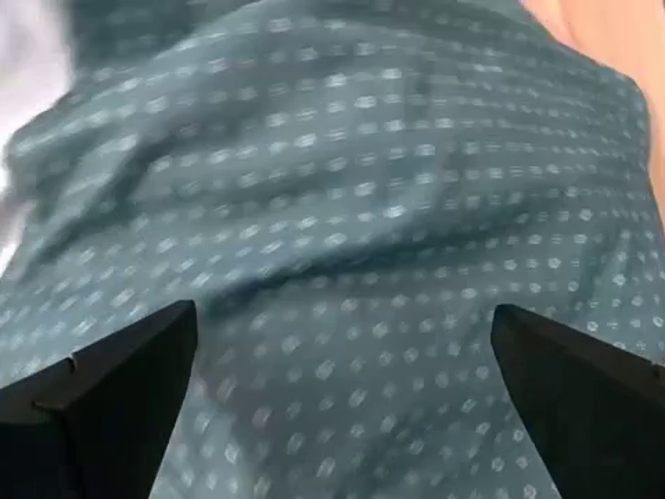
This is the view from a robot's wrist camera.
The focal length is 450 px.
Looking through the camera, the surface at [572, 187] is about 20.0 centimeters away.
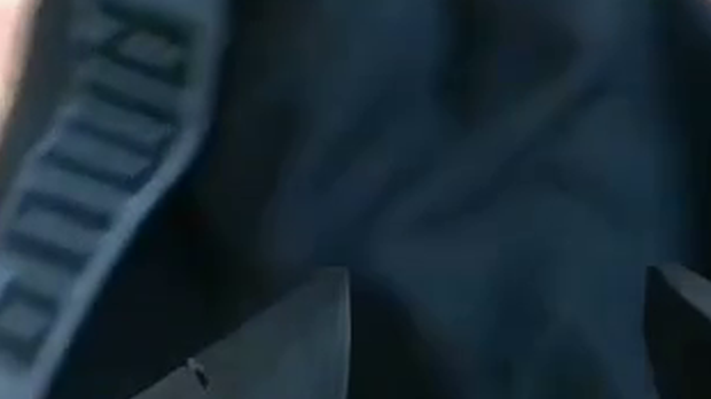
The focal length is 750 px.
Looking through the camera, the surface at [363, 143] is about 13.8 centimeters away.
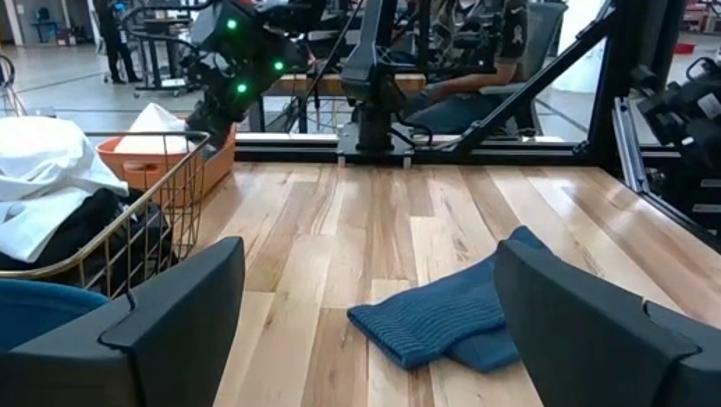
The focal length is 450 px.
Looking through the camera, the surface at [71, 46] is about 456.1 centimeters away.
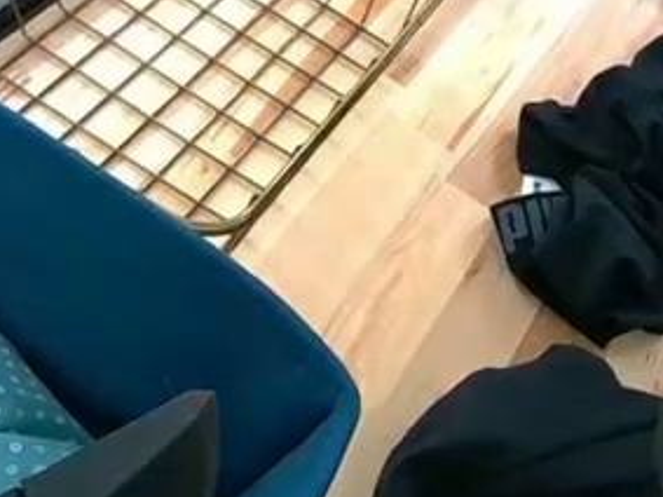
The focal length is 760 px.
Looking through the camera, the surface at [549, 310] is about 41.5 centimeters away.
